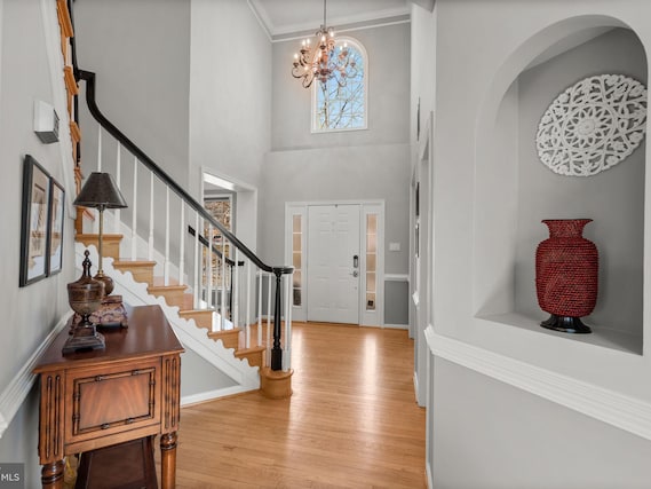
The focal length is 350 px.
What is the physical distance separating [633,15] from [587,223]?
705mm

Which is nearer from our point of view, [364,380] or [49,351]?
[49,351]

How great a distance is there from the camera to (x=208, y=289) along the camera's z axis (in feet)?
10.1

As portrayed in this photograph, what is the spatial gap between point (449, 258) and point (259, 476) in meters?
1.60

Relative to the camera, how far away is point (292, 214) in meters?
6.08

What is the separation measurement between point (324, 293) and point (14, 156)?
507 cm

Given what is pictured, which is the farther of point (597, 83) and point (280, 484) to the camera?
point (280, 484)

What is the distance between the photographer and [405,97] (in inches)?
232

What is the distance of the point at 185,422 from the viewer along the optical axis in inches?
99.8

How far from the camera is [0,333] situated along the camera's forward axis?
1.06m

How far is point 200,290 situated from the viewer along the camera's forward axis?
11.0ft

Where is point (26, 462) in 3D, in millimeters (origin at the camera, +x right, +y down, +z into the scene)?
(-1200, 873, 1351)

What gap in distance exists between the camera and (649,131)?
1037 millimetres

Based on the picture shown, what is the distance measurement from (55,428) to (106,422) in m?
0.17

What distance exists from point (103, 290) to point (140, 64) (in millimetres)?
3372

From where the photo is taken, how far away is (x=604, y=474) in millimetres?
1165

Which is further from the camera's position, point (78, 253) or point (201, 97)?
point (201, 97)

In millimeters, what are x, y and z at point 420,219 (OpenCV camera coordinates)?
(843, -225, 3162)

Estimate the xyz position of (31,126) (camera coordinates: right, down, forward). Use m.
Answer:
(-1.17, -0.47, 1.34)

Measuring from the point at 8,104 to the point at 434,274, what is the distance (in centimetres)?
184

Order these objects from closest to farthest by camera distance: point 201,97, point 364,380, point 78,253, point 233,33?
point 78,253 < point 364,380 < point 201,97 < point 233,33

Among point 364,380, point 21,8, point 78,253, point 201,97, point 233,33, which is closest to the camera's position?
point 21,8

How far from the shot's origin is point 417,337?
3.35 m
